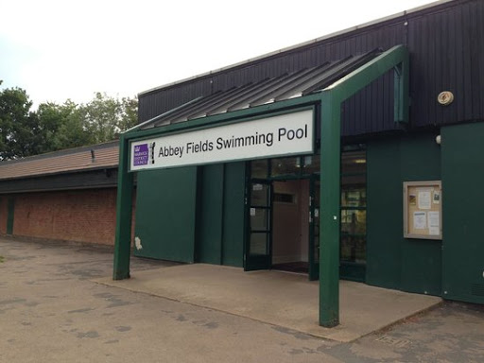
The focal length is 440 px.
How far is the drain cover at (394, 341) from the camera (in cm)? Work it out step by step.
Opposite edges: (376, 338), (408, 344)
Physical size ≈ 37.5 cm
Apparent size = √((408 - 376)² + (344 - 338)²) = 33 px
Distance from the camera = focal length × physical size / apparent size = 440 × 37.5 / 33 = 500.0 cm
